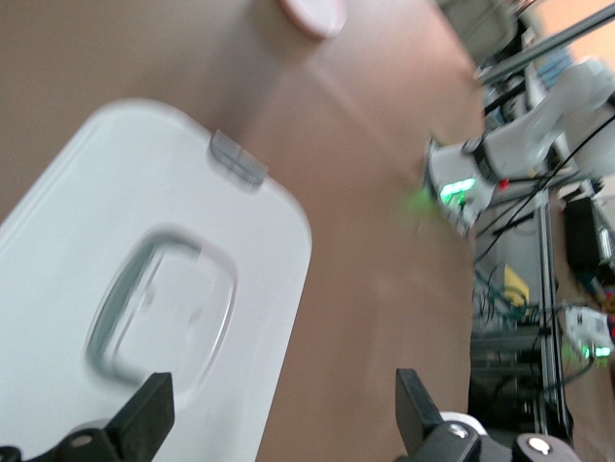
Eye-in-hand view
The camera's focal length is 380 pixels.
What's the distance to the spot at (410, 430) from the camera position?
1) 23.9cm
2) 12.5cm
2) 12.5cm
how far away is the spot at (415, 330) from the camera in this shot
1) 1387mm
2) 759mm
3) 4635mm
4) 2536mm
2) 759mm
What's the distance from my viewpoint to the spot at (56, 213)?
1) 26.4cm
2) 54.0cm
1) 26.4cm
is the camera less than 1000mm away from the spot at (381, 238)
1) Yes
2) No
1) Yes
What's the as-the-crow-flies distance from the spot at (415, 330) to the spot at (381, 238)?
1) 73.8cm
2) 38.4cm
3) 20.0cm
3) 20.0cm
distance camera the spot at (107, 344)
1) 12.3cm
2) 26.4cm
2) 26.4cm
